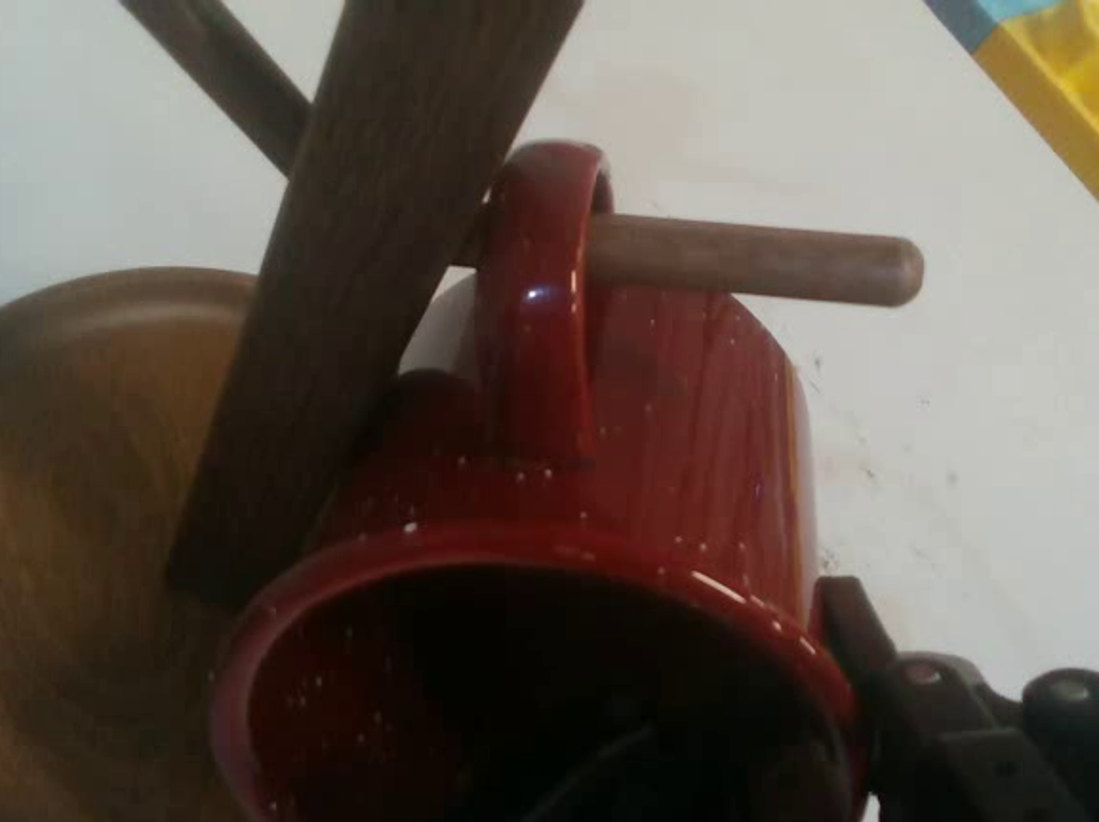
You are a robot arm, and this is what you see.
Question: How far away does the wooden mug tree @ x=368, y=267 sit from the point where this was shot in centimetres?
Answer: Seen from the camera, the wooden mug tree @ x=368, y=267 lies at a depth of 15.8 cm.

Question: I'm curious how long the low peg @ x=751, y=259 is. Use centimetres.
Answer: A ruler laid along the low peg @ x=751, y=259 would read about 4.6 cm.

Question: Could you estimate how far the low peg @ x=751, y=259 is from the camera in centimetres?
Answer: The depth of the low peg @ x=751, y=259 is 16.1 cm.

